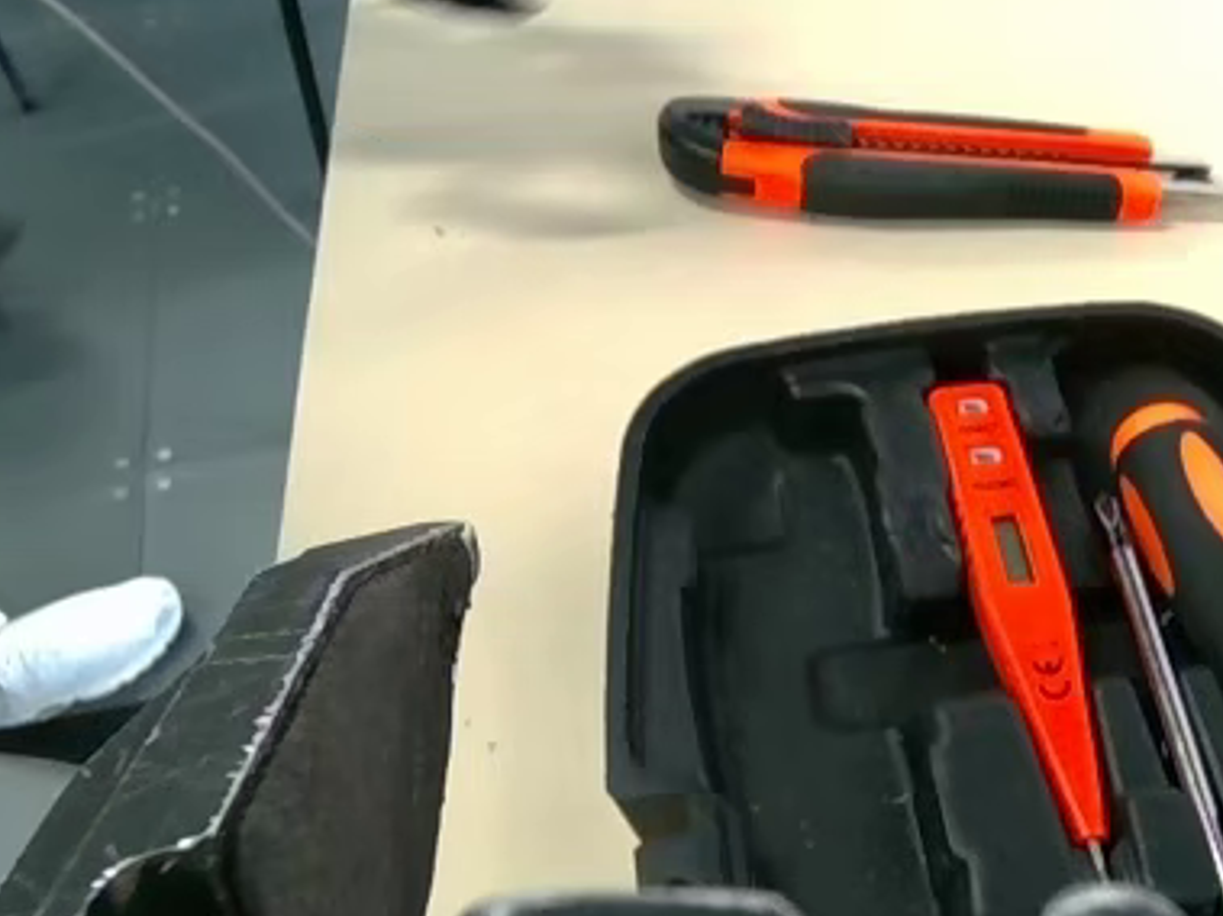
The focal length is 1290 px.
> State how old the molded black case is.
The photo can't show how old the case is.
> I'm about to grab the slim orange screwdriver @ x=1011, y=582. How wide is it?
0.7 in
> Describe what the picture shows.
A pale tabletop holds an orange and black utility knife and an open black tool case with a red-orange tester and a black and orange handled tool, with a dark gripper finger at the lower left and a grey floor beyond the table.
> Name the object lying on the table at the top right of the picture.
It is an orange and black utility knife.
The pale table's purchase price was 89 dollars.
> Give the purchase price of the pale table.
89 dollars
